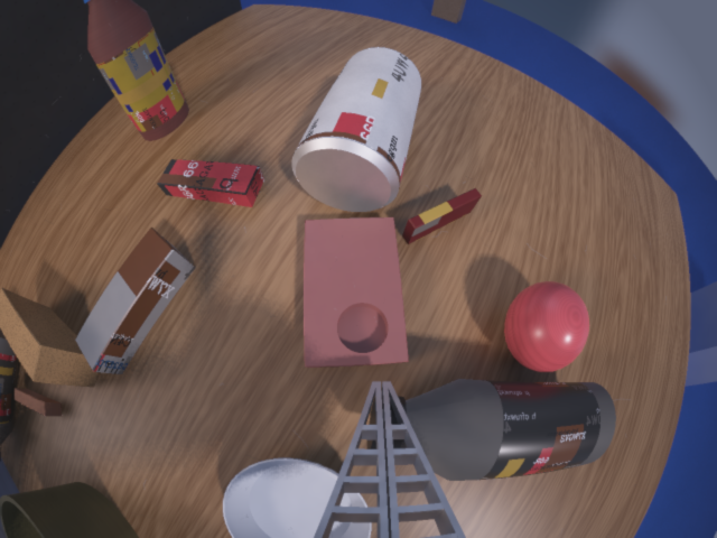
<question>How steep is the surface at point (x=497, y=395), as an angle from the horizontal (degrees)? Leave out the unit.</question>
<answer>49</answer>
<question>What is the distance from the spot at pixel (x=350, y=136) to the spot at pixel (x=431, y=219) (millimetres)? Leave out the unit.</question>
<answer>70</answer>
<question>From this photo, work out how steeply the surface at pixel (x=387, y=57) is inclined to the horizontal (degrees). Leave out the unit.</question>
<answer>7</answer>
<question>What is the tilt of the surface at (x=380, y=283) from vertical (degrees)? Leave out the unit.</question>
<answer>90</answer>
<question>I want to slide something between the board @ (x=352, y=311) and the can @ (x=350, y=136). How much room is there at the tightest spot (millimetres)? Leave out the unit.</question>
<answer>7</answer>
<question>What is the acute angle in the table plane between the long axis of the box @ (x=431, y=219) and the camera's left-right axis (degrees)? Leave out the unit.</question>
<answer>29</answer>
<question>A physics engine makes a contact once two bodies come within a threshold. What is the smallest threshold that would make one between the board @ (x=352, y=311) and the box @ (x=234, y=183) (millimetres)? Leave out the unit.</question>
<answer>47</answer>
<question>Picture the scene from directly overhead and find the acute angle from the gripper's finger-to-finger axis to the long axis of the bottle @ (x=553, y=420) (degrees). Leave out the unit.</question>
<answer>8</answer>
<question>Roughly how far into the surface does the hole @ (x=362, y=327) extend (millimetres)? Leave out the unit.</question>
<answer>9</answer>
